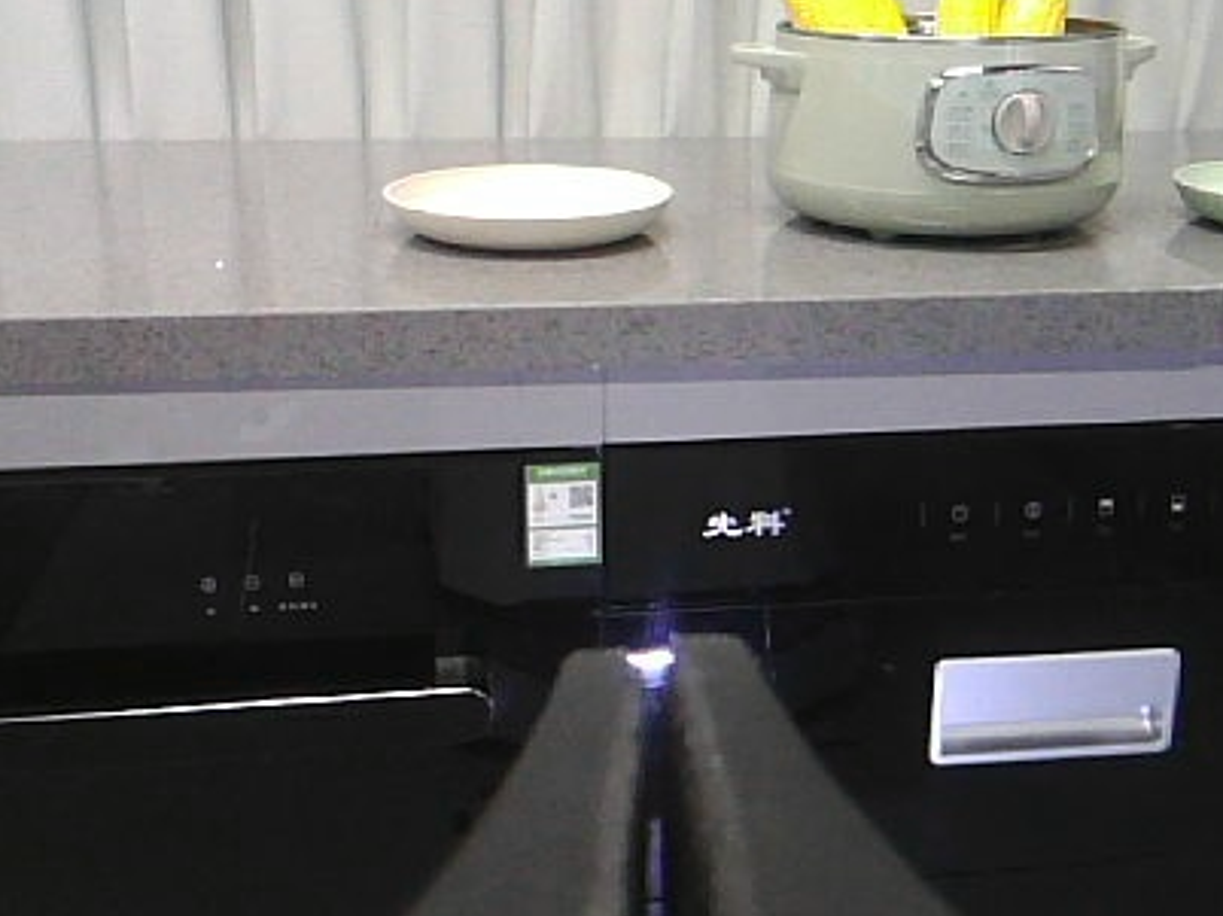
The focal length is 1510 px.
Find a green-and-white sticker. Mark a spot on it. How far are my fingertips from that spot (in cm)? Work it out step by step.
Where the fingertips would meet: pixel (645, 744), depth: about 12.0 cm
Green-and-white sticker: pixel (561, 491), depth: about 88.9 cm
Ahead = object depth - fingertip depth = 88.9 - 12.0 = 76.9 cm
Right of the fingertips: about -4.8 cm
Down from the fingertips: about 4.3 cm
Distance = sqrt(ahead^2 + right^2 + down^2) = sqrt(76.9^2 + (-4.8)^2 + 4.3^2) = 77.2 cm
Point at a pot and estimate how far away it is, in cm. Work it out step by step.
Position in the image: (917, 132)
Opposite edges: (769, 132), (1122, 124)
Span in the image = sqrt((1122 - 769)^2 + (132 - 124)^2) = 353 px
Real span: about 23.0 cm
Depth = focal length * real span / span in the image = 1510 * 23.0 / 353 = 98.4 cm
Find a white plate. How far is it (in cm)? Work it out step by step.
Position in the image: (466, 217)
Opposite edges: (390, 206), (664, 206)
Span in the image = 664 - 390 = 274 px
Real span: about 17.5 cm
Depth = focal length * real span / span in the image = 1510 * 17.5 / 274 = 96.4 cm
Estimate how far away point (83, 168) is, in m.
1.255
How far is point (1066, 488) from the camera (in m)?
0.934
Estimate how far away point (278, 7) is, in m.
1.386
